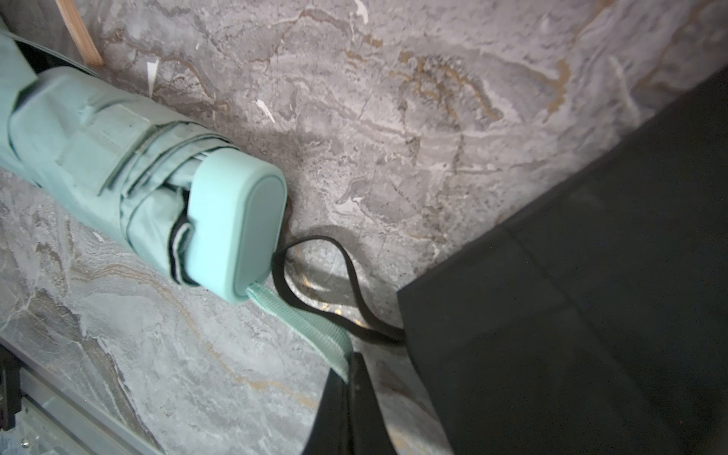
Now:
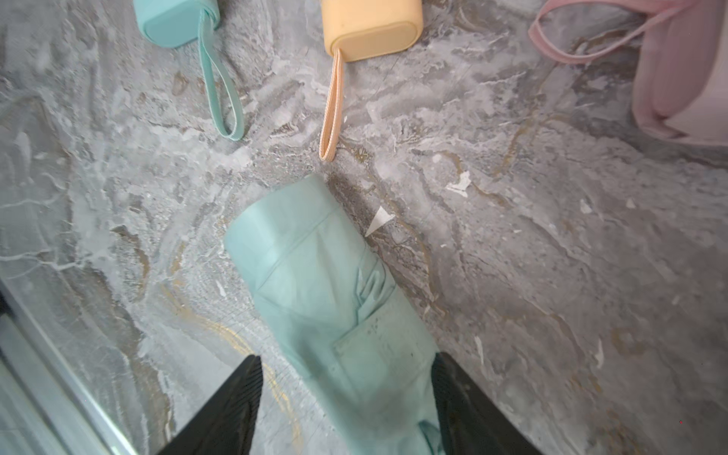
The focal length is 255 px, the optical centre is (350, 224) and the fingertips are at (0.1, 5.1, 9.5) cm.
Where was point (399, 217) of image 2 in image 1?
[161, 57]
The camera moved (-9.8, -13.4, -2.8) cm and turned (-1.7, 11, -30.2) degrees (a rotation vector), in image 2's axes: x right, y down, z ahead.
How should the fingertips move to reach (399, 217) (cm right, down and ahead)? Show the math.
Match in image 1: (161, 57)
Lens distortion: small
Without the rotation = (161, 57) rotated by (1.7, -11, 30.2) degrees = (209, -78)
Disparity in y = -78 − 217 = -295 px
Pixels from centre = -78 − 224 = -302 px
Depth = (focal length × move down − pixels from centre × move ahead) / disparity = (255 × (-13.4) − (-302) × (-2.8)) / (-295) = (-3417 − 845.6) / (-295) = -4262.6 / (-295) = 14.4 cm
Right of the camera = (x − centre x) × depth / focal length = (399 − 350) × 14.4 / 255 = 2.8 cm
Down from the camera = (y − centre y) × depth / focal length = (217 − 224) × 14.4 / 255 = -0.4 cm
Offset = (right, down, depth) − fingertips = (2.8, -0.4, 14.4) − (0.1, 5.1, 9.5) = (2.7, -5.5, 4.9) cm
Would the fingertips close on that exact spot? no
